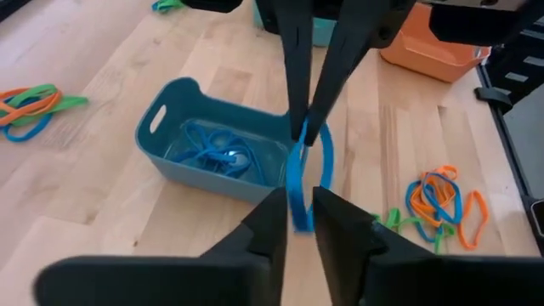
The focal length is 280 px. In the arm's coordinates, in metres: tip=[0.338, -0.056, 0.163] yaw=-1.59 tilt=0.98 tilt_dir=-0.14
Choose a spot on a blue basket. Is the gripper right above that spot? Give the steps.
Blue basket: at (222, 149)
Going straight down, the gripper lands at: (252, 286)
Offset right in the image ≈ -0.042 m
Offset up in the image ≈ 0.136 m
Image right, in the arm's axes = (cos(yaw), sin(yaw)) = (cos(-1.59), sin(-1.59)) = (-0.019, -1.000)
Image up, in the arm's axes = (-sin(yaw), cos(yaw)) = (1.000, -0.019)
Move = offset right × image right + offset up × image up = -0.042 × (-0.019, -1.000) + 0.136 × (1.000, -0.019) = (0.137, 0.039) m
Goal = tip + move = (0.338, -0.056) + (0.137, 0.039) = (0.475, -0.017) m
Length of the move = √(0.137² + 0.039²) = 0.142 m
Lined up (within 0.02 m)? 0.142 ≥ 0.02, so no
